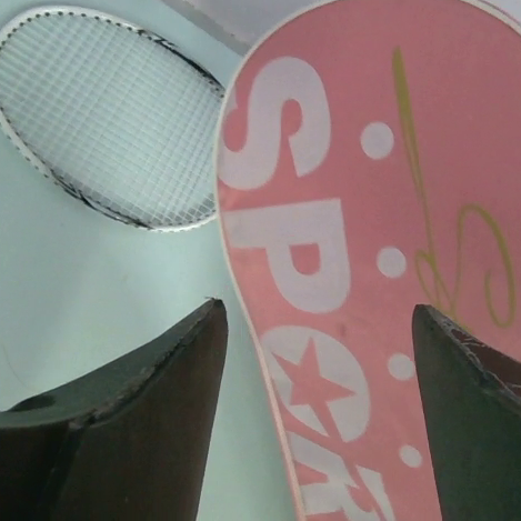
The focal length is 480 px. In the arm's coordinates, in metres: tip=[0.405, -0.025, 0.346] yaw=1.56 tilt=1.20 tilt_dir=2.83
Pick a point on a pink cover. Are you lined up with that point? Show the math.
Pink cover: at (457, 131)
Going straight down, the gripper lands at: (84, 341)
Error right in the picture ≈ 0.102 m
Error up in the picture ≈ 0.099 m
Picture right, in the arm's axes = (cos(yaw), sin(yaw)) = (cos(1.56), sin(1.56)) = (0.011, 1.000)
Picture up, in the arm's axes = (-sin(yaw), cos(yaw)) = (-1.000, 0.011)
Move = error right · picture right + error up · picture up = 0.102 · (0.011, 1.000) + 0.099 · (-1.000, 0.011) = (-0.098, 0.103) m
Goal = tip + move = (0.405, -0.025) + (-0.098, 0.103) = (0.307, 0.078) m
Length of the move = √((-0.098)² + 0.103²) = 0.142 m
Lined up (within 0.02 m)? 0.142 ≥ 0.02, so no
